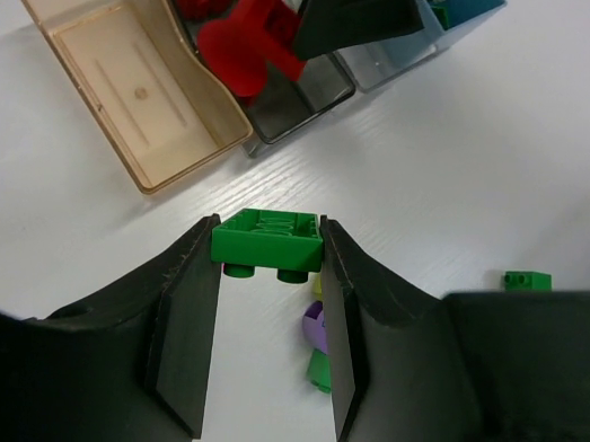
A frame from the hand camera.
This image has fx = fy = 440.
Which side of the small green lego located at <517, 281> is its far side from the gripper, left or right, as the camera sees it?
Right
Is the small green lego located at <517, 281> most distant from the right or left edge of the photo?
Left
